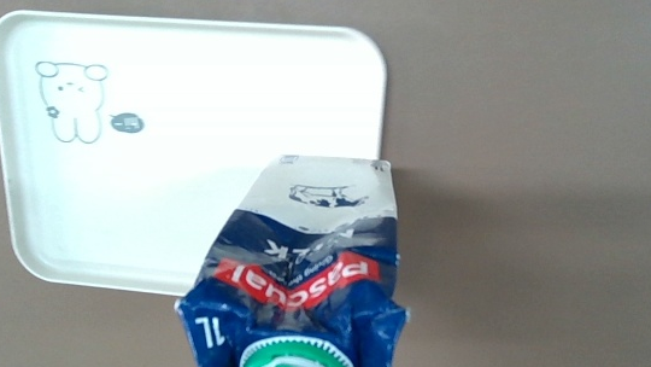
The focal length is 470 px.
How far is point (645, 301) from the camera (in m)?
0.369
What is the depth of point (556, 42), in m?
0.329
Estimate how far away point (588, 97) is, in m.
0.336
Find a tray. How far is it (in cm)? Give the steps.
Pixel: (139, 124)
Opposite edges: (174, 294), (189, 20)
Span in the image = √((189 - 174)² + (294 - 20)²) = 274 px
Real span ≈ 22.2 cm
Depth = focal length × real span / span in the image = 470 × 22.2 / 274 = 38.1 cm
